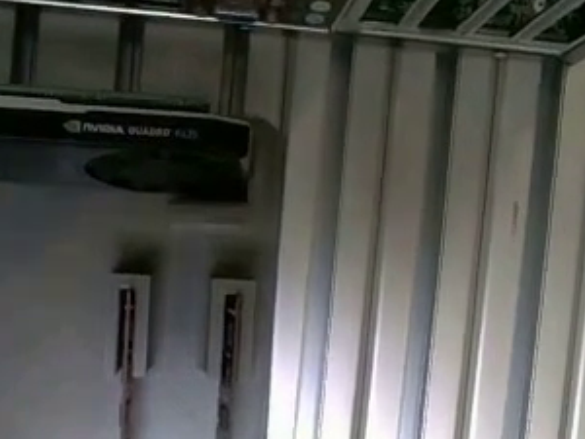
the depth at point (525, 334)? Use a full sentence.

Along the camera's viewing axis, point (525, 334) is 30.3cm out.

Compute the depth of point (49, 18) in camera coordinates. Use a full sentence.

In camera coordinates, point (49, 18) has a depth of 28.6cm.

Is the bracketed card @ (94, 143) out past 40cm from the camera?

no

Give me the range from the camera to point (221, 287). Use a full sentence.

Point (221, 287) lies at roughly 26.7cm from the camera.

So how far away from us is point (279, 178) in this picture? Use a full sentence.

The z-distance from the camera to point (279, 178) is 28.9cm.

